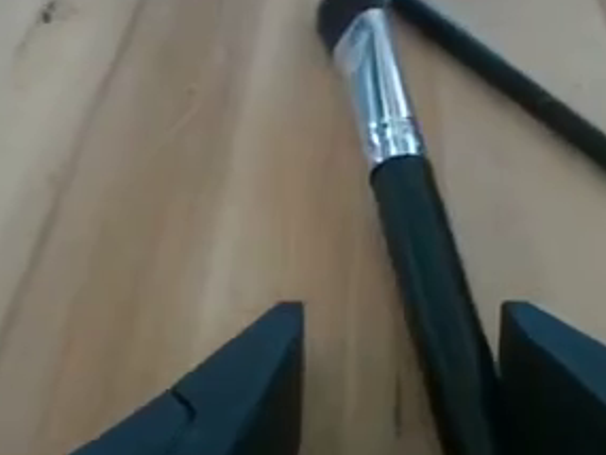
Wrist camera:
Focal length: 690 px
the surface at (243, 351) vs the surface at (511, 215), which is further away
Looks like the surface at (511, 215).
Find the silver-ferruled brush and give the pixel. If it isn't there, say "missing".
(390, 147)
